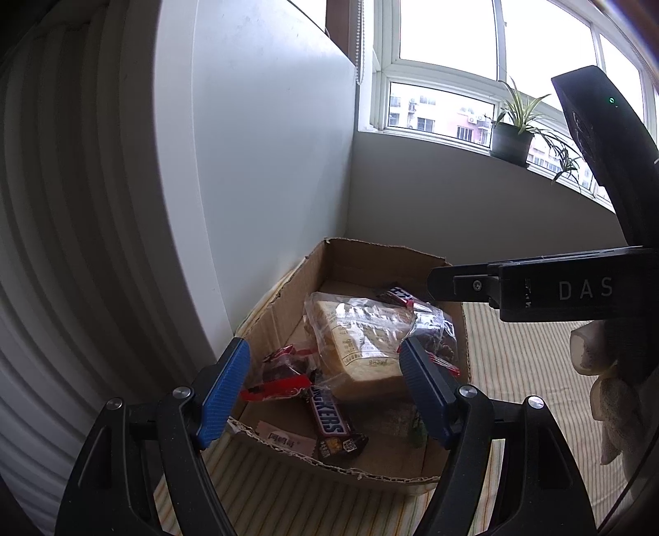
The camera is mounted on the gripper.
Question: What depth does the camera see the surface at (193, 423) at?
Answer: About 2.5 inches.

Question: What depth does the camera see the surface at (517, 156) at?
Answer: About 21.1 inches.

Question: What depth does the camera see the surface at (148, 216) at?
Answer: About 5.2 inches.

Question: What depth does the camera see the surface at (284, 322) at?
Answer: About 9.6 inches.

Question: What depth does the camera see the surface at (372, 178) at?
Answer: About 27.7 inches.

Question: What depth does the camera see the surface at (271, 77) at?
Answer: About 8.0 inches.

